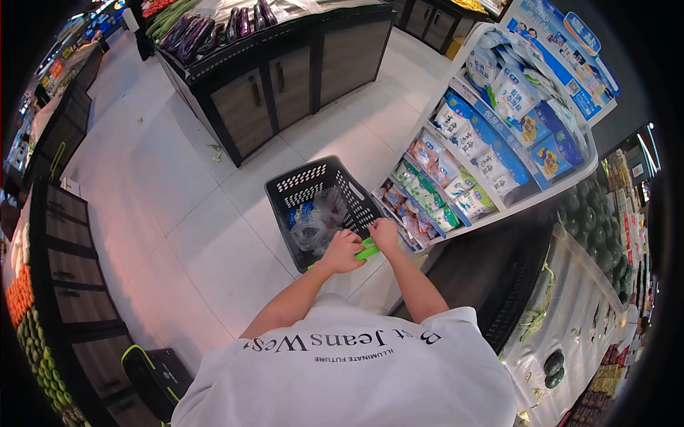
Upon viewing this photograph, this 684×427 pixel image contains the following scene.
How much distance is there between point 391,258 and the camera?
48.1 cm

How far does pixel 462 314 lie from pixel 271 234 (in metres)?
1.27

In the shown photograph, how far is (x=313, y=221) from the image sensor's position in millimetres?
1179

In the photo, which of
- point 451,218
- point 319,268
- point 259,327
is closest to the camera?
point 259,327

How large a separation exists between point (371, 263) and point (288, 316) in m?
1.11

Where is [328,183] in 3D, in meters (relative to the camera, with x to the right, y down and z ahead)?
(-0.014, -0.242, 1.252)

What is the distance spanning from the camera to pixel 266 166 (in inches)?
59.37

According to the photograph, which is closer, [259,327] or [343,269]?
[259,327]

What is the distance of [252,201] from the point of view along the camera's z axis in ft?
4.65

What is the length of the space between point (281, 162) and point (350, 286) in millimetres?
1000

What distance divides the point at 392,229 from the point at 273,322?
0.36 meters

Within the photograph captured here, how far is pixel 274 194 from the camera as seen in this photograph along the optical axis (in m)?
0.99

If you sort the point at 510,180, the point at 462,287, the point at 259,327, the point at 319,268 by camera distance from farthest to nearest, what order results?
the point at 462,287, the point at 510,180, the point at 319,268, the point at 259,327

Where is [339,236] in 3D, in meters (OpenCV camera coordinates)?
(0.023, 0.029, 0.558)

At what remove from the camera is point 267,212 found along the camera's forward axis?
1447 millimetres

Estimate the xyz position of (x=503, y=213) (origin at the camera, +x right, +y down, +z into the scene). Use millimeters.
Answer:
(665, -45, 651)

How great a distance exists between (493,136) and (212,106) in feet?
4.20

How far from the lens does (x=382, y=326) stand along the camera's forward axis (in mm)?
284

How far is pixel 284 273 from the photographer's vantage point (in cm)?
137.8

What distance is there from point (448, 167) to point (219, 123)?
1211 millimetres

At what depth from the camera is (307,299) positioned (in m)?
0.41

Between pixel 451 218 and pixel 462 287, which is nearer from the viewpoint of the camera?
pixel 462 287
